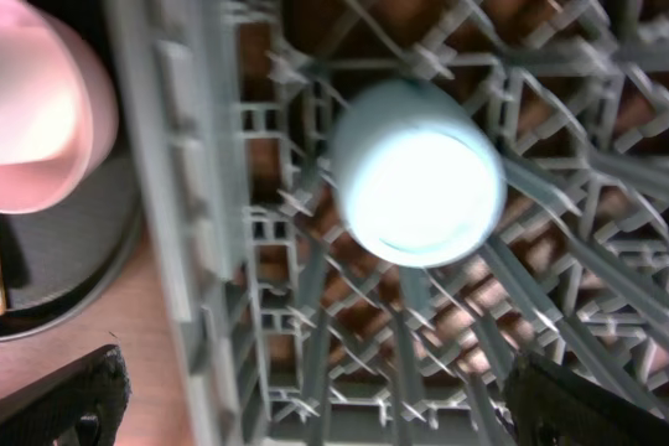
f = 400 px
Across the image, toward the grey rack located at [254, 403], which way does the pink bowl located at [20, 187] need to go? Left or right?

right

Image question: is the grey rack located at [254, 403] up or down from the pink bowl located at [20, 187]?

down

